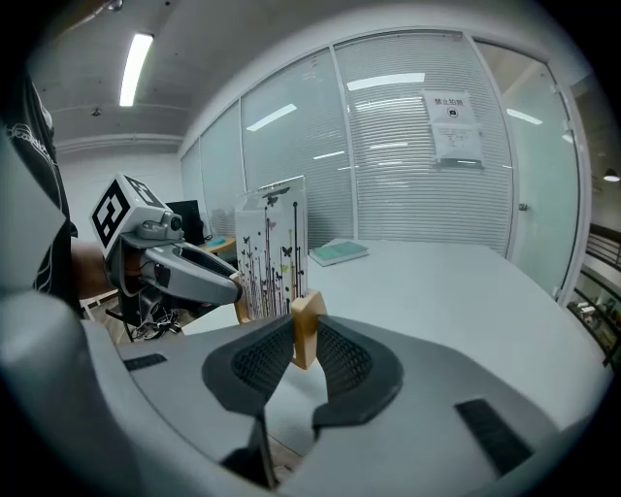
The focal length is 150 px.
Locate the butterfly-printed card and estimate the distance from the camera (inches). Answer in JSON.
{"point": [272, 247], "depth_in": 4.9}
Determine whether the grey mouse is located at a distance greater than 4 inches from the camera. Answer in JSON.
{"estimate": null}
